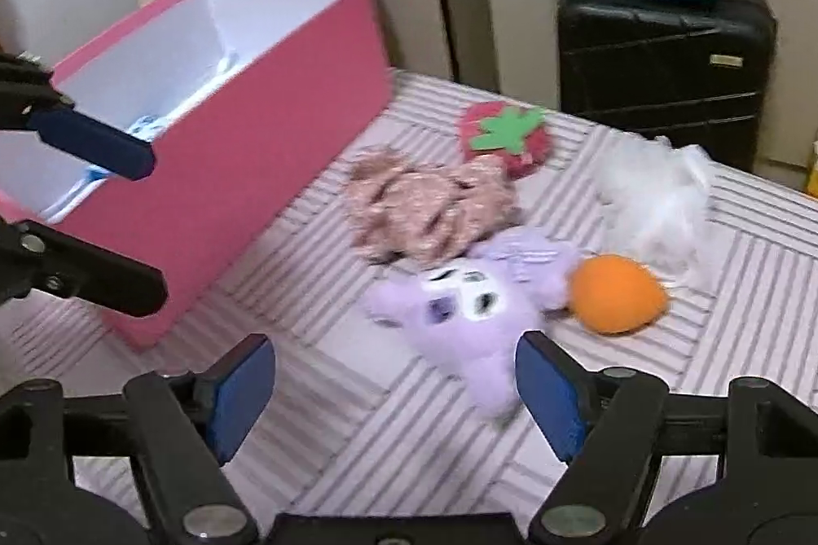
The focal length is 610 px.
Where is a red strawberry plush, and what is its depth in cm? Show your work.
Location: (494, 128)
Endpoints: (457, 130), (550, 147)
Span in the image = √((550 − 457)² + (147 − 130)²) = 95 px
Real span ≈ 6.3 cm
Distance = focal length × real span / span in the image = 610 × 6.3 / 95 = 40.5 cm
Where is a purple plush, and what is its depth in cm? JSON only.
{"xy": [467, 312], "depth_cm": 28.4}
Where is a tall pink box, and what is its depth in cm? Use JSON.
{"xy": [259, 72], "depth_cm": 36.5}
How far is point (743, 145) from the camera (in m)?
0.871
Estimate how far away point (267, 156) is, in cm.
39.3
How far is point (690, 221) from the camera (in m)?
0.300
